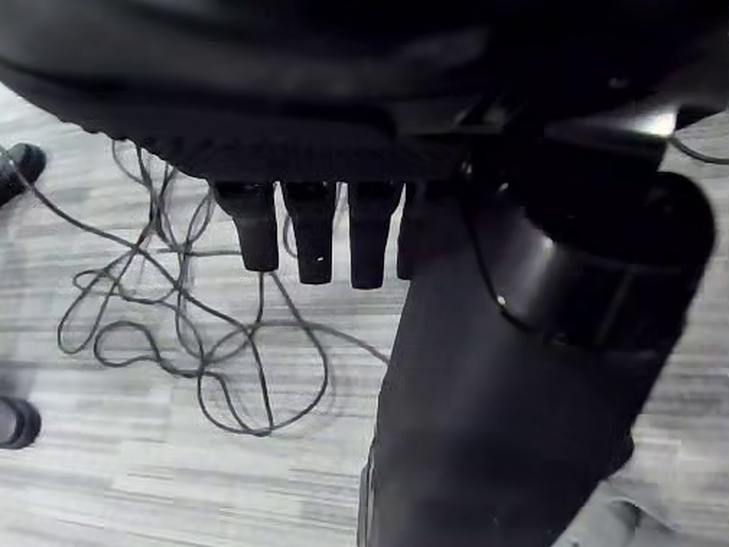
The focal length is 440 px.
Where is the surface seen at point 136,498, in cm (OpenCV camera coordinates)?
(-35.6, 35.4, 66.5)

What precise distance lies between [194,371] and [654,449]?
66.5 cm

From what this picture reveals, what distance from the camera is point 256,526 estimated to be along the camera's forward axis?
1.931 ft

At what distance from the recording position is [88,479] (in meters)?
0.705

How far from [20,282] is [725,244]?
3.956 ft

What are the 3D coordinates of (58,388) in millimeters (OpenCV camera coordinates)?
(-543, 208, 781)

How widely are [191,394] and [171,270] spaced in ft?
0.732

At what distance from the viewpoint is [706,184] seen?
60.5 cm

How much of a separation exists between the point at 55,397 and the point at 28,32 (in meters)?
0.928

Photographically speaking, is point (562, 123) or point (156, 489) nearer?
point (562, 123)

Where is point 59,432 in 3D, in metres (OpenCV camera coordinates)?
(-0.527, 0.277, 0.753)

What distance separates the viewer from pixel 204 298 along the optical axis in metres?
0.737

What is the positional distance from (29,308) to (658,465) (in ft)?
3.556

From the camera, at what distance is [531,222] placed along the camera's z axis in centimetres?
5.1

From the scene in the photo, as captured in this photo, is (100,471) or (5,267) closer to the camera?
(100,471)

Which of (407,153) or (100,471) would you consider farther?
(100,471)

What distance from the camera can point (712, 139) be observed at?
628mm

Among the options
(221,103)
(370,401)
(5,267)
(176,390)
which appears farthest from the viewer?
(5,267)

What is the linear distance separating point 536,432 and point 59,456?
914 millimetres

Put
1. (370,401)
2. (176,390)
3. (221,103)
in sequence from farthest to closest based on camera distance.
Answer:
(176,390), (370,401), (221,103)

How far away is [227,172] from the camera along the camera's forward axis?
0.078 metres

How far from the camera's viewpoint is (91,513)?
68.4 cm

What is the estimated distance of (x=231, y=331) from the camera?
70.0 centimetres
